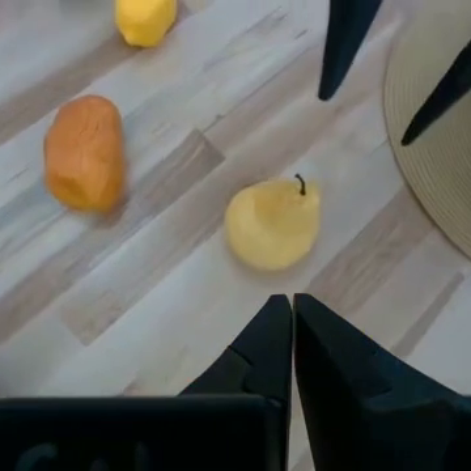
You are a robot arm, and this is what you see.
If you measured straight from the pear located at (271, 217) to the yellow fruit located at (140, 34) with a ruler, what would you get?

roughly 8.2 inches

